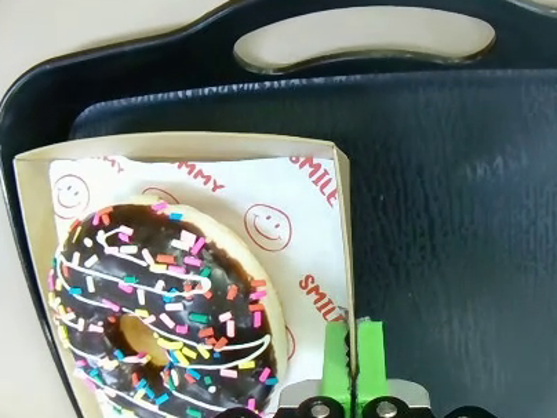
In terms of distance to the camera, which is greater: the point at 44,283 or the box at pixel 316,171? The point at 44,283.
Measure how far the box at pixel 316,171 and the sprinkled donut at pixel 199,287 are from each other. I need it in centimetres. Approx. 5.1cm.
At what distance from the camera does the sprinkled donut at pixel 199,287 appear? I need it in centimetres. Approx. 15.4cm.
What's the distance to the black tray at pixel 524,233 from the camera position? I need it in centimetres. Approx. 17.3cm.
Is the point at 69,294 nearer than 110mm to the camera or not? Nope.
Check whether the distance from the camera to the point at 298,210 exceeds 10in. Nope.
